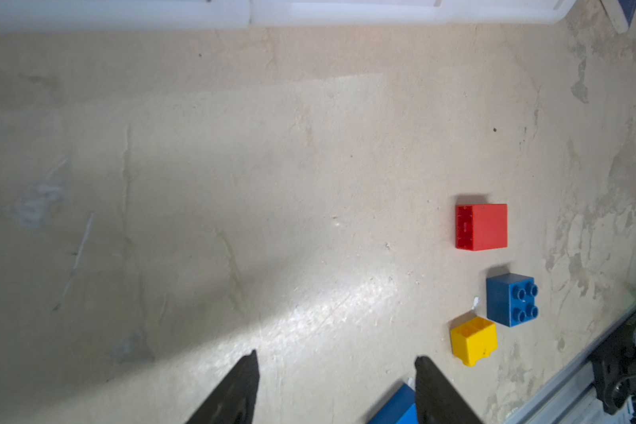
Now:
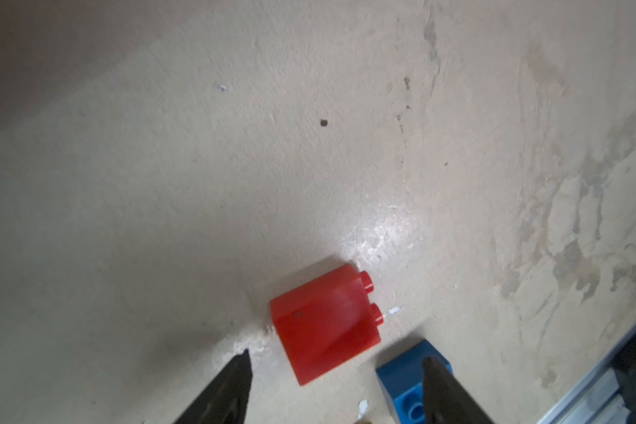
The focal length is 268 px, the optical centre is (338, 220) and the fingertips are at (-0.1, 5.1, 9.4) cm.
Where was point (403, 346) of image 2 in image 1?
[500, 271]
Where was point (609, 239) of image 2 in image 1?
[594, 262]
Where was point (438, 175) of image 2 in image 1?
[529, 180]
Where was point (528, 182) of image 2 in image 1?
[563, 206]
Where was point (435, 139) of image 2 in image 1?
[530, 161]
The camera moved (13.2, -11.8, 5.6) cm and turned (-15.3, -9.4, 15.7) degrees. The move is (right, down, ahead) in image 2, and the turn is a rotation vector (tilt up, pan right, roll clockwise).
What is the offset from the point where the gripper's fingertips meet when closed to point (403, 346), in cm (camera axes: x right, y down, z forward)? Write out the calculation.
Same point in image 1: (500, 271)
Lens distortion: small
With the camera's turn undone = (500, 271) rotated by (15.3, 9.4, -15.7) degrees = (567, 143)
Disparity in y = 143 - 346 = -203 px
Pixels from centre = 143 - 220 = -77 px
Depth = (focal length * move down - pixels from centre * move ahead) / disparity = (268 * (-11.8) - (-77) * 5.6) / (-203) = (-3162.4 - (-431.2)) / (-203) = -2731.2 / (-203) = 13.5 cm
Right of the camera ≈ 3.3 cm
Down from the camera ≈ 5.9 cm
From the fingertips = (right, down, depth) - fingertips = (3.3, 5.9, 13.5) - (-0.1, 5.1, 9.4) = (3.4, 0.8, 4.1) cm
Between the fingers? no
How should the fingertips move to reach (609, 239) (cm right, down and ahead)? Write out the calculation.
Same point in image 1: (594, 262)
Lens distortion: small
With the camera's turn undone = (594, 262) rotated by (15.3, 9.4, -15.7) degrees = (697, 96)
Disparity in y = 96 - 239 = -143 px
Pixels from centre = 96 - 220 = -124 px
Depth = (focal length * move down - pixels from centre * move ahead) / disparity = (268 * (-11.8) - (-124) * 5.6) / (-143) = (-3162.4 - (-694.4)) / (-143) = -2468 / (-143) = 17.3 cm
Right of the camera ≈ 17.7 cm
Down from the camera ≈ 1.2 cm
From the fingertips = (right, down, depth) - fingertips = (17.7, 1.2, 17.3) - (-0.1, 5.1, 9.4) = (17.8, -3.9, 7.9) cm
Between the fingers? no
